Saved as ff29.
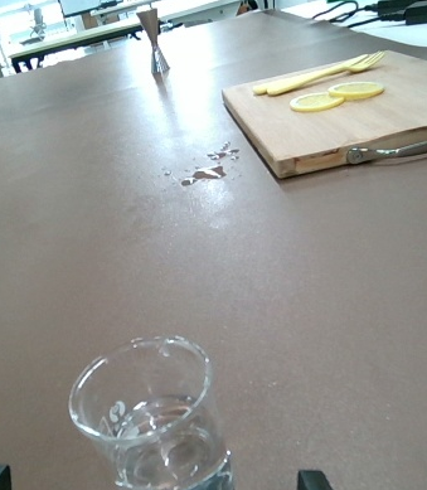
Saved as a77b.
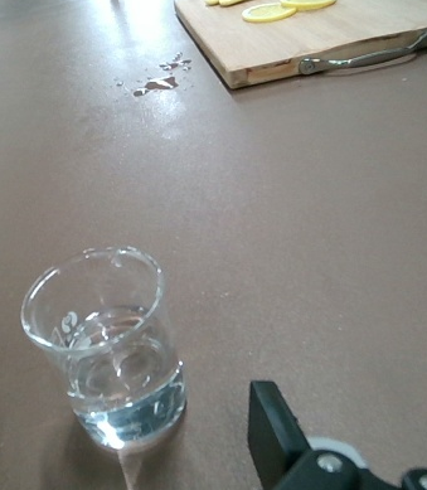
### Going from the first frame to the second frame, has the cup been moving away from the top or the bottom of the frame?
The bottom

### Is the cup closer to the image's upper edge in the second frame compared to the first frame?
Yes

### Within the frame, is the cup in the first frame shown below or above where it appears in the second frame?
Below

